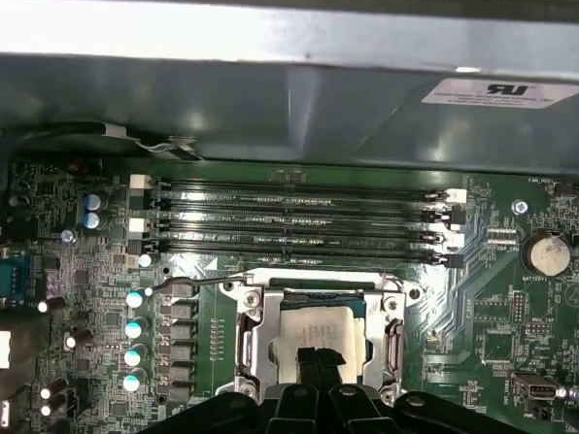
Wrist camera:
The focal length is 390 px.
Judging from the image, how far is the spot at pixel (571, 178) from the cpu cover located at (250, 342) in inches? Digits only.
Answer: 7.1
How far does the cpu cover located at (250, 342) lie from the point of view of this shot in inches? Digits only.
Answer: 7.4
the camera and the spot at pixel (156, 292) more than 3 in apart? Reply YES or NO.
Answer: YES
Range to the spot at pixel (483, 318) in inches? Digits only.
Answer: 7.7
